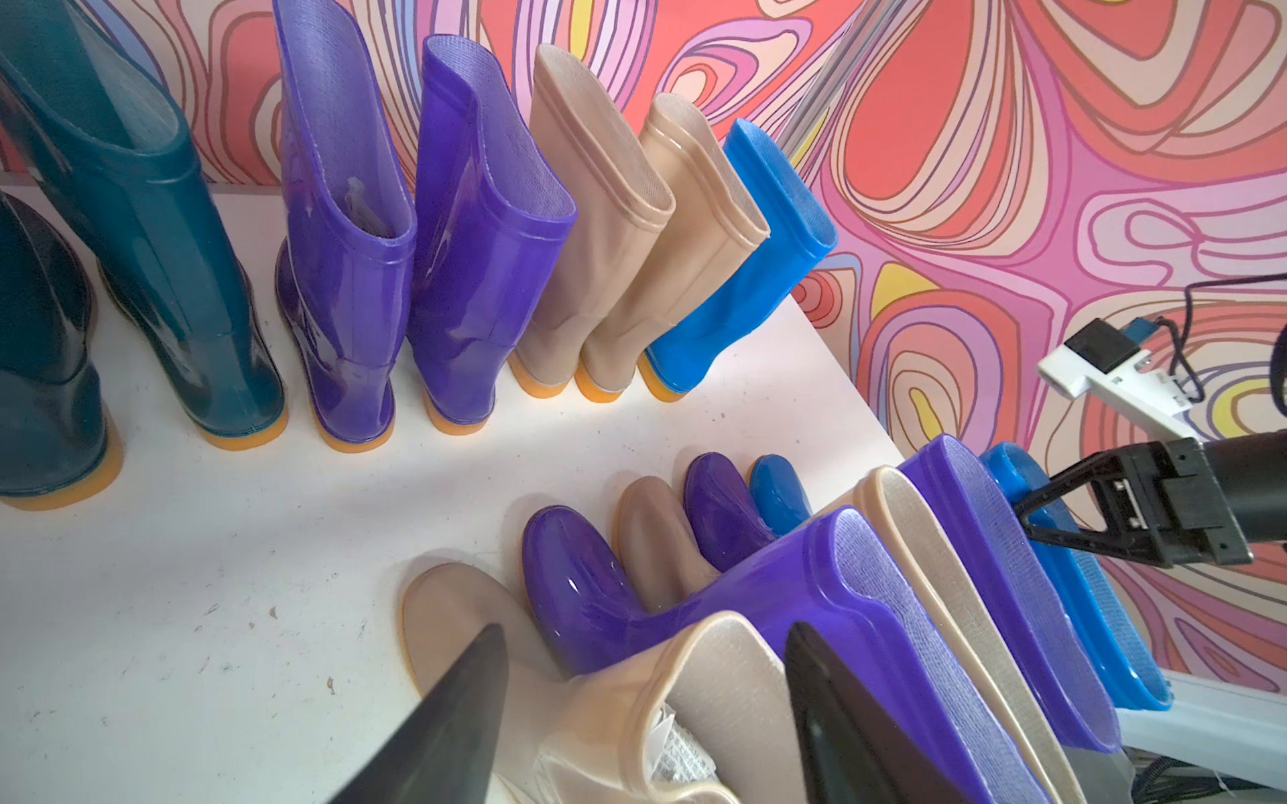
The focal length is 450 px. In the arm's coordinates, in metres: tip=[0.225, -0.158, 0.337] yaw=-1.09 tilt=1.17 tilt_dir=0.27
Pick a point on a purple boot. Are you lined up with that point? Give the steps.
Purple boot: at (493, 202)
Where the gripper would land if it went straight down: (452, 730)
Error right in the image ≈ -0.061 m, ignoring height (the point only appears right of the landing spot because of the viewpoint)
Error up in the image ≈ 0.201 m
Image right, in the arm's axes = (cos(yaw), sin(yaw)) = (cos(-1.09), sin(-1.09)) = (0.462, -0.887)
Image up, in the arm's axes = (-sin(yaw), cos(yaw)) = (0.887, 0.462)
Move = error right · image right + error up · image up = -0.061 · (0.462, -0.887) + 0.201 · (0.887, 0.462) = (0.150, 0.147) m
Goal = tip + move = (0.225, -0.158) + (0.150, 0.147) = (0.375, -0.011) m
Length of the move = √(0.150² + 0.147²) = 0.210 m
Lined up (within 0.02 m)? 0.210 ≥ 0.02, so no
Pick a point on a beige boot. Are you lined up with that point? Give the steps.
Beige boot: at (583, 135)
Where the gripper would land if it went straight down: (452, 730)
Error right in the image ≈ -0.021 m, ignoring height (the point only appears right of the landing spot because of the viewpoint)
Error up in the image ≈ 0.301 m
Image right, in the arm's axes = (cos(yaw), sin(yaw)) = (cos(-1.09), sin(-1.09)) = (0.462, -0.887)
Image up, in the arm's axes = (-sin(yaw), cos(yaw)) = (0.887, 0.462)
Move = error right · image right + error up · image up = -0.021 · (0.462, -0.887) + 0.301 · (0.887, 0.462) = (0.257, 0.158) m
Goal = tip + move = (0.225, -0.158) + (0.257, 0.158) = (0.482, 0.000) m
Length of the move = √(0.257² + 0.158²) = 0.302 m
Lined up (within 0.02 m)? 0.302 ≥ 0.02, so no
